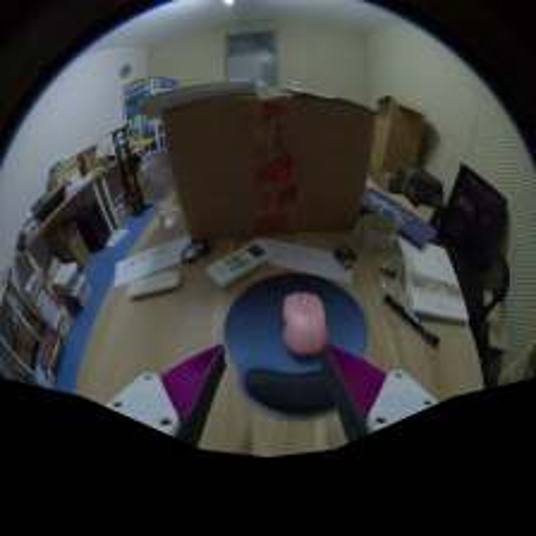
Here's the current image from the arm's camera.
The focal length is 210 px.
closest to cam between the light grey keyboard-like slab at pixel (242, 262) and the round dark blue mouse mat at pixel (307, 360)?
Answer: The closer one is the round dark blue mouse mat.
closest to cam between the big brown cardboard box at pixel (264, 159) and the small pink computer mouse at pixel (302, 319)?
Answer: The closer one is the small pink computer mouse.
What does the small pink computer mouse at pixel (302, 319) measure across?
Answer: 5.7 cm or so.
